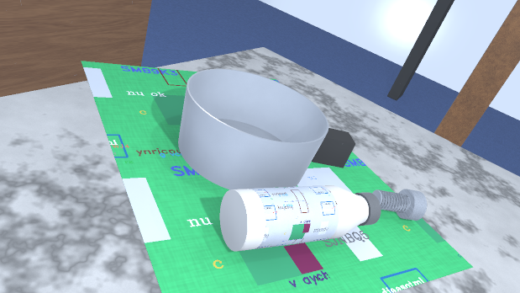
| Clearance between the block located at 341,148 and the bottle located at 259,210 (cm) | 9 |
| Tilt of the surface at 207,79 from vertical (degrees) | 4 |
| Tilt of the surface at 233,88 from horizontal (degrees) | 86 |
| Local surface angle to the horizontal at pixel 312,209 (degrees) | 36 |
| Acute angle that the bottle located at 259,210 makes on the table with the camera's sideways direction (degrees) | 26 |
